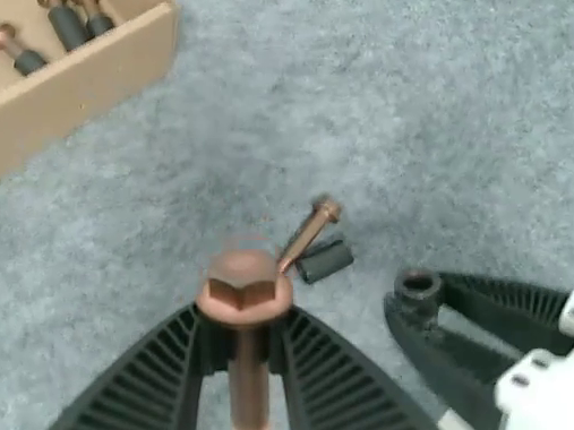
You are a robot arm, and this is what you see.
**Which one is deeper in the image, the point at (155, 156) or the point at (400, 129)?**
The point at (400, 129)

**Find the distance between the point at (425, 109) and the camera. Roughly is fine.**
33 centimetres

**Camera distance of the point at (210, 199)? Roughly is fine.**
28 centimetres

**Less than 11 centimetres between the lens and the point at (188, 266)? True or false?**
False

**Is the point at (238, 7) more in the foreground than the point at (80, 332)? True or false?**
False

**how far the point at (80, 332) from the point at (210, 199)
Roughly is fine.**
10 centimetres

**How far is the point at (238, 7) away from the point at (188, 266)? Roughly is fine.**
15 centimetres

